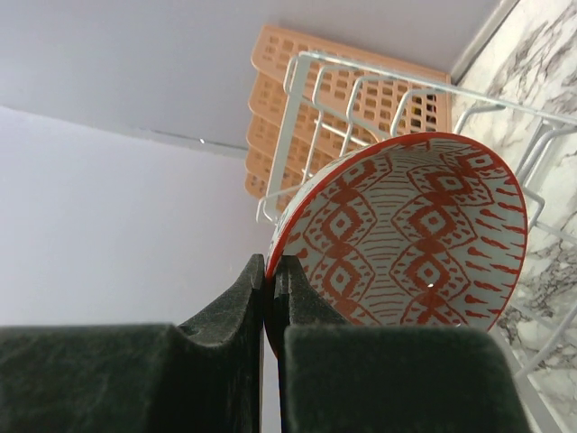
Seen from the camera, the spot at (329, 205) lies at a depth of 6.4 inches.
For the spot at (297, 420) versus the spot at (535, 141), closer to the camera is the spot at (297, 420).
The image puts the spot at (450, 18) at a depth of 17.3 inches.
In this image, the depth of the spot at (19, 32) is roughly 22.7 inches.
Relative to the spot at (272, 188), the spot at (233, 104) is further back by 10.7 inches.
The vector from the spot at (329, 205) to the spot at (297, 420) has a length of 5.4 inches.
